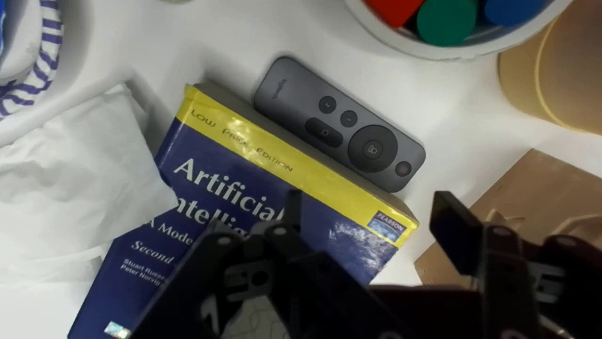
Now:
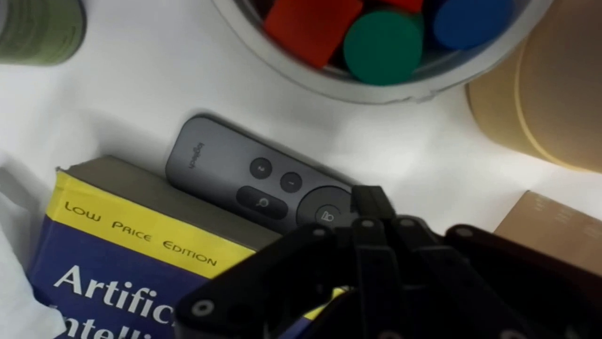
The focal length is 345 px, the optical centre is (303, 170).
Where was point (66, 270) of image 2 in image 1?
[184, 161]
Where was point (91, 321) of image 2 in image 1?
[195, 202]
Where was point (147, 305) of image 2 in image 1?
[237, 195]
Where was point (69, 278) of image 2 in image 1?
[185, 168]
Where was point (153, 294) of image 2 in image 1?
[242, 187]
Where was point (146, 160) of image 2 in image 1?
[238, 88]
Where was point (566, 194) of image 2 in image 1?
[563, 155]
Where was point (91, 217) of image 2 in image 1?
[208, 123]
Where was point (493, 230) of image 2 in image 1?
[499, 177]
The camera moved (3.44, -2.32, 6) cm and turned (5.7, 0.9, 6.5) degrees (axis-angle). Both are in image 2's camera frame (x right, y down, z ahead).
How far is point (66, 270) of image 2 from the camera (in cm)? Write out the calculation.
Match in image 1: (184, 161)
Lens distortion: small
With the camera's turn undone = (184, 161) rotated by (-5.7, -0.9, -6.5) degrees = (179, 209)
Shift in x = 179 - 66 = 113 px
Pixels from centre = 179 - 303 = -124 px
Depth = (focal length · move right - pixels from centre · move ahead) / shift = (345 · 3.44 - (-124) · 6) / 113 = (1186.8 - (-744)) / 113 = 1930.8 / 113 = 17.1 cm
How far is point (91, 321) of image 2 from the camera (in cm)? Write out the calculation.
Match in image 1: (195, 202)
Lens distortion: small
With the camera's turn undone = (195, 202) rotated by (-5.7, -0.9, -6.5) degrees = (194, 250)
Shift in x = 194 - 91 = 103 px
Pixels from centre = 194 - 303 = -109 px
Depth = (focal length · move right - pixels from centre · move ahead) / shift = (345 · 3.44 - (-109) · 6) / 103 = (1186.8 - (-654)) / 103 = 1840.8 / 103 = 17.9 cm
